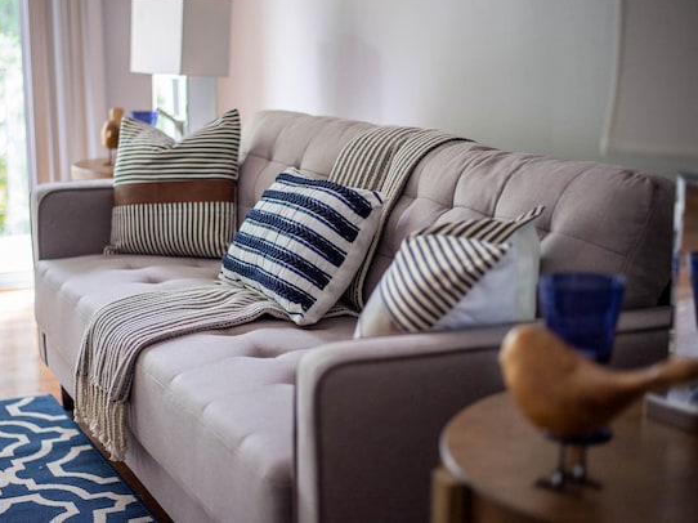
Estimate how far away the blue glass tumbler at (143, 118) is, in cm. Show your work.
Edges: (130, 111), (157, 120)
True size ≈ 10.9 cm
Size in pixels = sqrt((157 - 130)^2 + (120 - 111)^2) = 28 px
Focal length ≈ 1030 px
Distance = focal length * true size / size in pixels = 1030 * 10.9 / 28 = 401.0 cm
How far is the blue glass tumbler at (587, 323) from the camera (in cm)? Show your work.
Edges: (599, 272), (599, 363)
True size ≈ 11.2 cm
Size in pixels = 363 - 272 = 91 px
Distance = focal length * true size / size in pixels = 1030 * 11.2 / 91 = 126.8 cm
